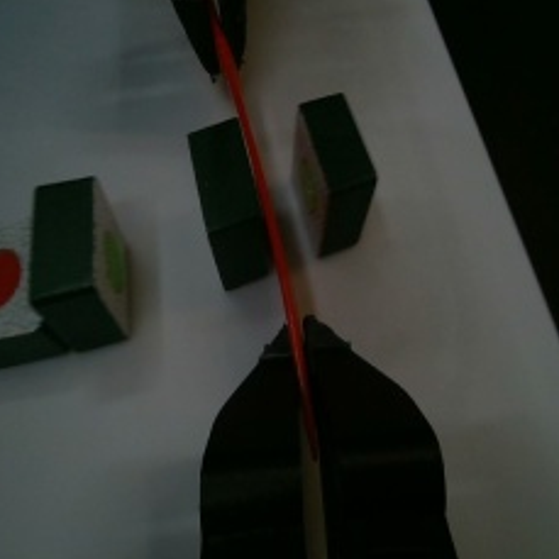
<question>From this vantage point, how far off is the spot at pixel (62, 340), in centimetres? Answer in a sentence.</question>
<answer>The z-distance from the camera to the spot at pixel (62, 340) is 13.6 cm.</answer>
<question>Give the depth of the spot at pixel (555, 330) relative to the camera. Report lengths in centimetres. Answer in a sentence.</question>
<answer>The image puts the spot at pixel (555, 330) at a depth of 14.2 cm.</answer>
<question>Find the depth of the spot at pixel (301, 201). Report lengths in centimetres. Answer in a sentence.</question>
<answer>From where the picture was taken, the spot at pixel (301, 201) is about 15.6 cm away.</answer>
<question>Given the spot at pixel (50, 220) and the spot at pixel (245, 289), return the one closer to the camera. Answer in a sentence.</question>
<answer>From the camera's viewpoint, the closer of the spot at pixel (50, 220) and the spot at pixel (245, 289) is the spot at pixel (50, 220).</answer>
<question>How far away does the spot at pixel (216, 93) sit from the point where this was shot, in centimetres? Answer in a sentence.</question>
<answer>The z-distance from the camera to the spot at pixel (216, 93) is 18.1 cm.</answer>
<question>Quick one: depth of the spot at pixel (72, 357), in centimetres? Answer in a sentence.</question>
<answer>Relative to the camera, the spot at pixel (72, 357) sits at a depth of 14.0 cm.</answer>
<question>Any idea how far the spot at pixel (301, 201) is from the spot at pixel (245, 289), in centimetres? Answer in a sentence.</question>
<answer>The spot at pixel (245, 289) lies at a distance from the spot at pixel (301, 201) of about 3.6 cm.</answer>
